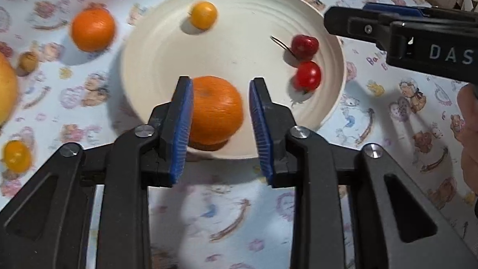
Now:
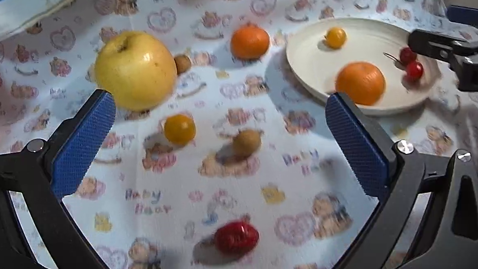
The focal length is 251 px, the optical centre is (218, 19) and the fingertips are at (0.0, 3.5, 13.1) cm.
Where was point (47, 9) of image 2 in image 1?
out of view
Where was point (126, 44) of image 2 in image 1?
out of view
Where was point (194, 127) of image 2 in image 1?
[33, 148]
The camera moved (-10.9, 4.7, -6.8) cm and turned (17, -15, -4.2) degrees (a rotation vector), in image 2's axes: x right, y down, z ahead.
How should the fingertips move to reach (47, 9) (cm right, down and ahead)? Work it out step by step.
Same point in image 1: out of view, so can't triangulate
Depth by eye ≈ 21.0 cm
Right of the camera ≈ -17.2 cm
Down from the camera ≈ -1.0 cm
From the fingertips = (right, down, depth) − fingertips = (-17.2, -1.0, 21.0) − (0.0, 3.5, 13.1) = (-17.2, -4.5, 7.9) cm
Between the fingers? no
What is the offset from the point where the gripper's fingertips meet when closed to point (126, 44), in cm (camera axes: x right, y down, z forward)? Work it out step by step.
Same point in image 1: out of view, so can't triangulate
Depth by eye ≈ 24.6 cm
Right of the camera ≈ -9.5 cm
Down from the camera ≈ 2.6 cm
From the fingertips = (right, down, depth) − fingertips = (-9.5, 2.6, 24.6) − (0.0, 3.5, 13.1) = (-9.5, -0.9, 11.5) cm
Between the fingers? no
